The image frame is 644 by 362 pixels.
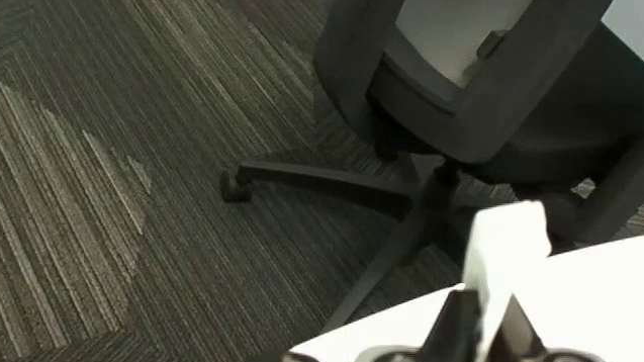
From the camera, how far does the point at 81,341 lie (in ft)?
3.487

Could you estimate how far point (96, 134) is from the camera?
4.617 ft

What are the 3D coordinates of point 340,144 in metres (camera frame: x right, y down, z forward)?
(0.039, -0.077, 1.592)

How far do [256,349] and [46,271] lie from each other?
344 millimetres

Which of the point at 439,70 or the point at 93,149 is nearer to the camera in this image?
the point at 439,70

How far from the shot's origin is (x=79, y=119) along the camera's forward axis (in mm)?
1429

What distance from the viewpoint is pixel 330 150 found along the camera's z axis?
1572 millimetres

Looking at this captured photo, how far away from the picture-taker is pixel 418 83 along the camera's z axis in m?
0.895

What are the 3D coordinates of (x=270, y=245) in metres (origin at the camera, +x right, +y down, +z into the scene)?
(-0.092, 0.115, 1.316)

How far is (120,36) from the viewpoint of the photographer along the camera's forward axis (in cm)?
166.6

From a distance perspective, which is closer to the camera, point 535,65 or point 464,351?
point 464,351

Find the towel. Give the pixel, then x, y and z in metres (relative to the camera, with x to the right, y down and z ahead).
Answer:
(511,240), at (0.044, 0.014, 0.171)

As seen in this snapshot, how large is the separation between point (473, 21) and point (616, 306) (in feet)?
2.054

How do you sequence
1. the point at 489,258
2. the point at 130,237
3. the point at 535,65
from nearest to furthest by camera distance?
the point at 489,258
the point at 535,65
the point at 130,237

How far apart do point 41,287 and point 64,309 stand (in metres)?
0.052

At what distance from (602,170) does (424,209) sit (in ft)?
1.166

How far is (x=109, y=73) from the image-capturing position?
1563mm

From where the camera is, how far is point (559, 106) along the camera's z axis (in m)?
0.935
